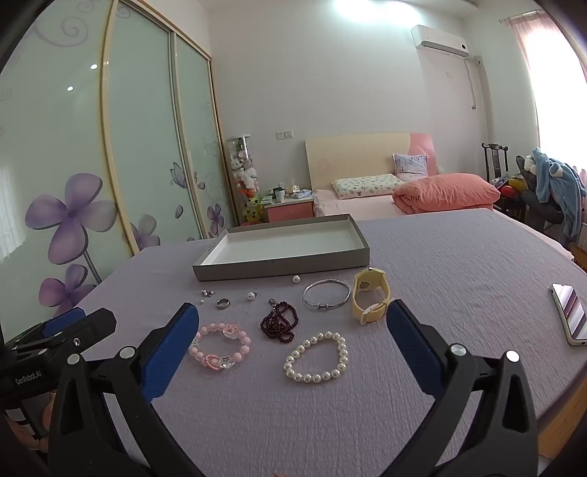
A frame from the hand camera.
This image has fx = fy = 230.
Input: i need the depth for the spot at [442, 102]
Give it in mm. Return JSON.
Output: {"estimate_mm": 1937}
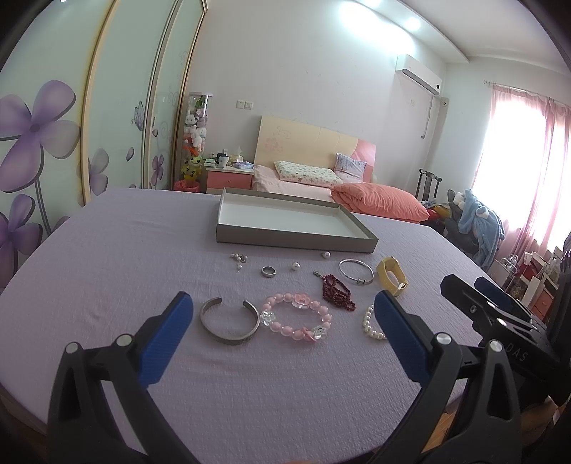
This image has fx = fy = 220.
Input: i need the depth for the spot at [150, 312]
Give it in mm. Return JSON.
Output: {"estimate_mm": 206}
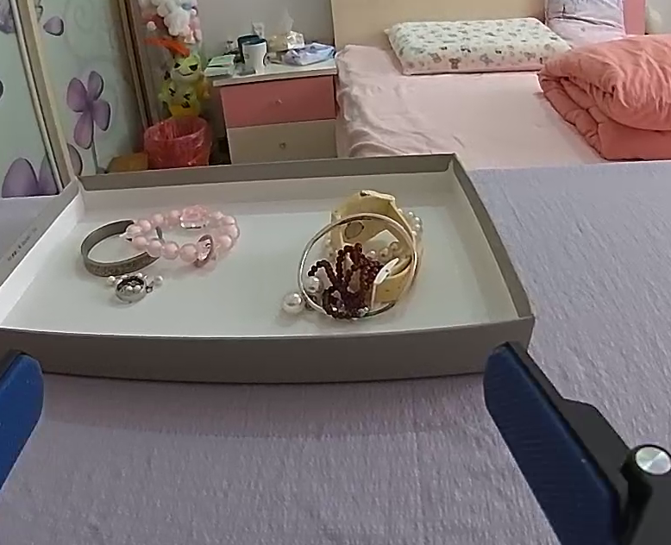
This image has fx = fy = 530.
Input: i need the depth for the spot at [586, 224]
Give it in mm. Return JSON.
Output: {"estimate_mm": 376}
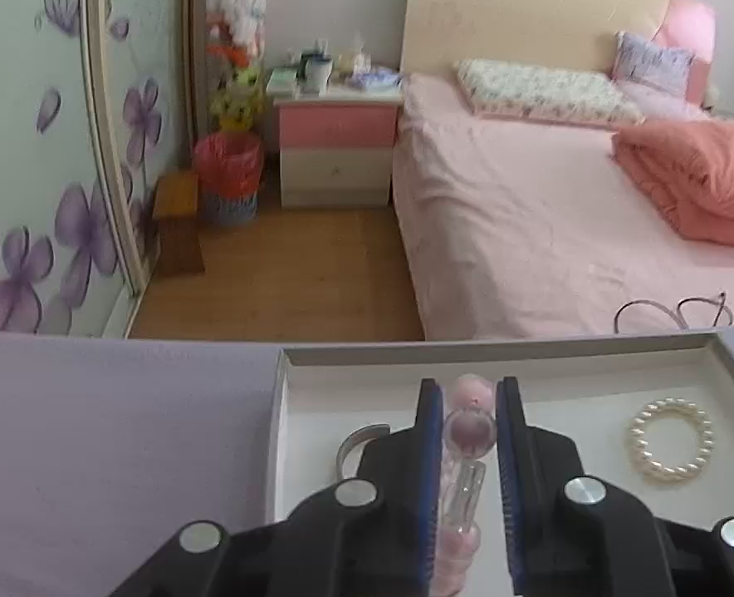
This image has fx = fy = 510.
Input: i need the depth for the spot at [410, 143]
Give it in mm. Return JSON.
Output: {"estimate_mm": 1582}
